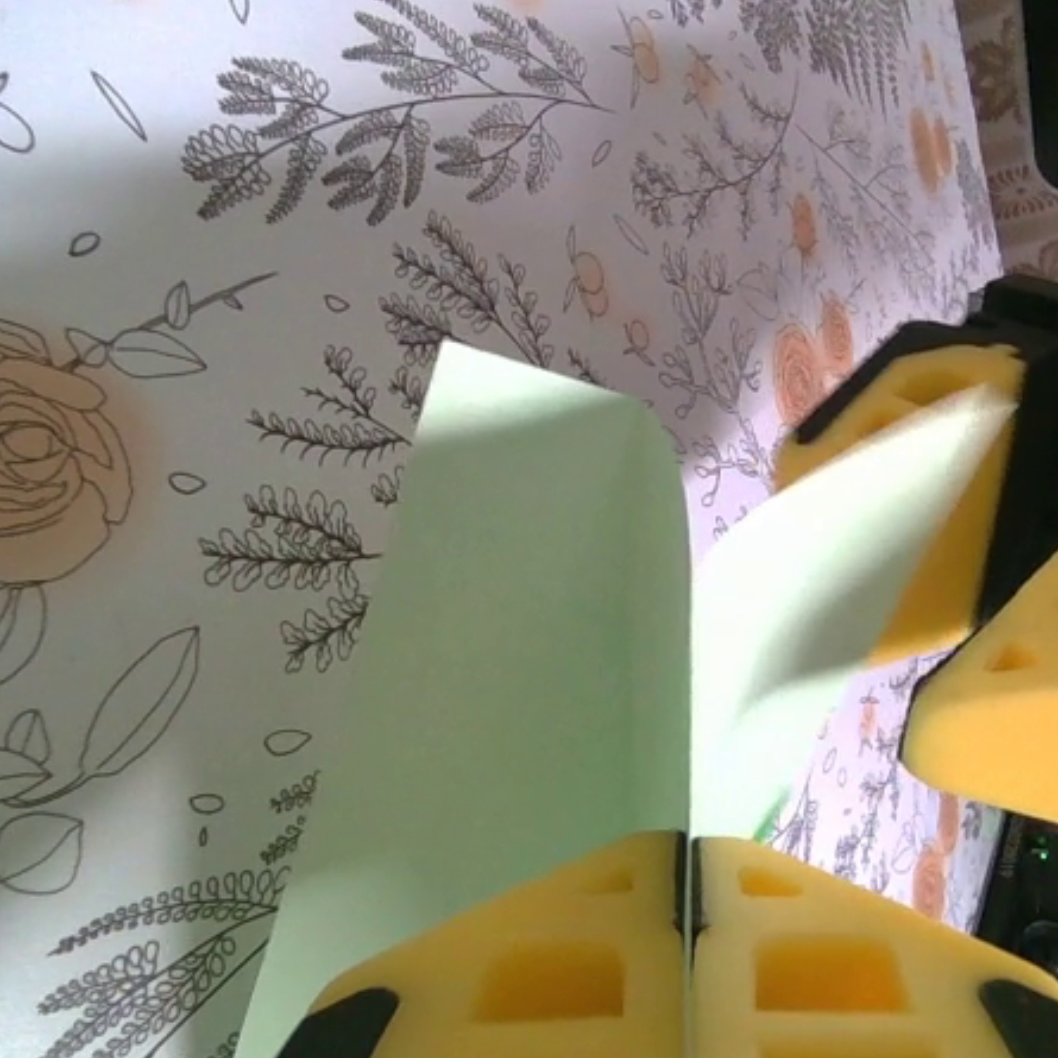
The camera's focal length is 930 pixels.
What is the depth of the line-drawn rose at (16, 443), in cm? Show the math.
Physical size ≈ 2.5 cm
Opposite edges: (16, 355), (16, 583)
Size in the image = 583 - 355 = 228 px
Depth = focal length × physical size / size in the image = 930 × 2.5 / 228 = 10.2 cm
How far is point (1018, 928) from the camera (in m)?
0.422
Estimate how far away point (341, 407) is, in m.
0.138
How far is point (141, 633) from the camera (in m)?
0.111
